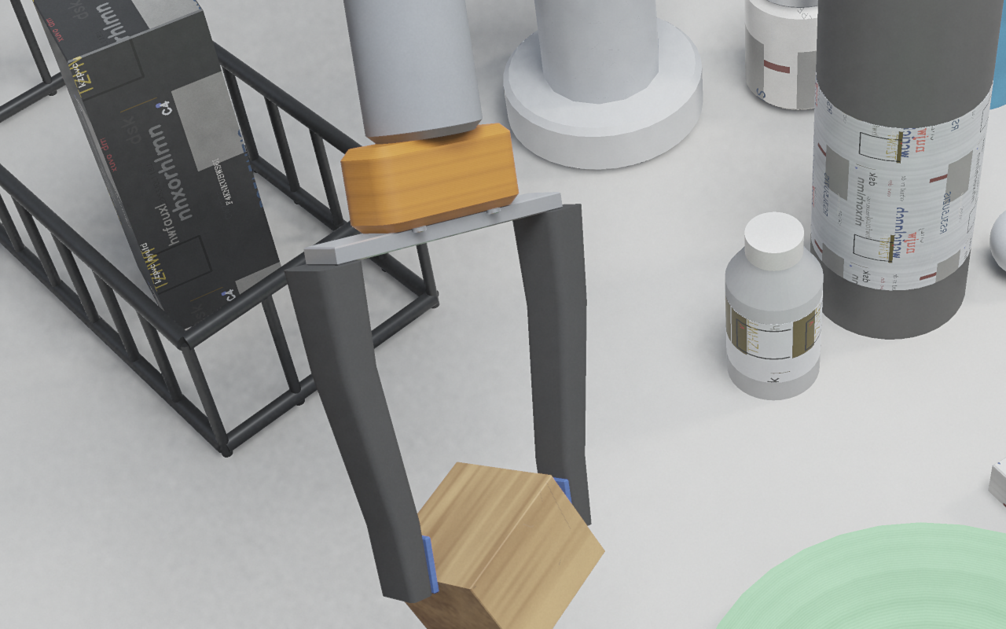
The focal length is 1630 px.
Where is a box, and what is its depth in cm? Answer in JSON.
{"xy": [165, 146], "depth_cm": 88.9}
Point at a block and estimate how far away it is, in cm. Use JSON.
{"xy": [503, 550], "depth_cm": 55.0}
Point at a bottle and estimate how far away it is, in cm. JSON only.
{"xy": [773, 310], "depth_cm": 83.9}
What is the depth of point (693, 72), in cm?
103.4
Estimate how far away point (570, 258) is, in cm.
58.8
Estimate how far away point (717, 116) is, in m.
1.056
